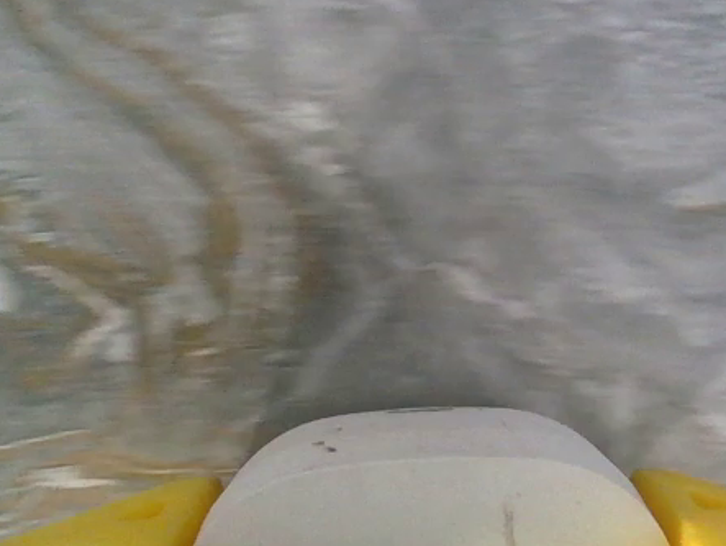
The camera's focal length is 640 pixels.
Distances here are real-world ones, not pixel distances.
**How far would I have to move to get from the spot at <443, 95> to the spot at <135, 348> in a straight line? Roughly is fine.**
6 centimeters

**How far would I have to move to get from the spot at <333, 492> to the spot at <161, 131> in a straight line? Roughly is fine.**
6 centimeters

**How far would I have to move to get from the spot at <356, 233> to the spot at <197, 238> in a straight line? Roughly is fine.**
2 centimeters

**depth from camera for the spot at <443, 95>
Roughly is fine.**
9 centimeters

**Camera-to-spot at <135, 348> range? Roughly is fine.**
10 centimeters

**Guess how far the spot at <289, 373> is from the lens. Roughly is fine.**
10 centimeters

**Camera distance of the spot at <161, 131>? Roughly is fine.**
9 centimeters

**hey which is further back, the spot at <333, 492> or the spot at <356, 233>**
the spot at <356, 233>

